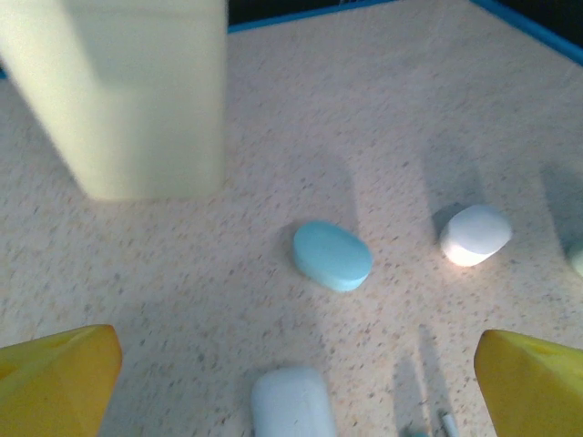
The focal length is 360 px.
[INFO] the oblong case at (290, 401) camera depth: 19.7 centimetres.
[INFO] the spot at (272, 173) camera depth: 32.3 centimetres.
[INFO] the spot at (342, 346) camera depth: 23.9 centimetres.
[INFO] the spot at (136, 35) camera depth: 17.9 centimetres.
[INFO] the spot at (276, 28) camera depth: 48.0 centimetres.
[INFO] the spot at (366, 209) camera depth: 31.1 centimetres.
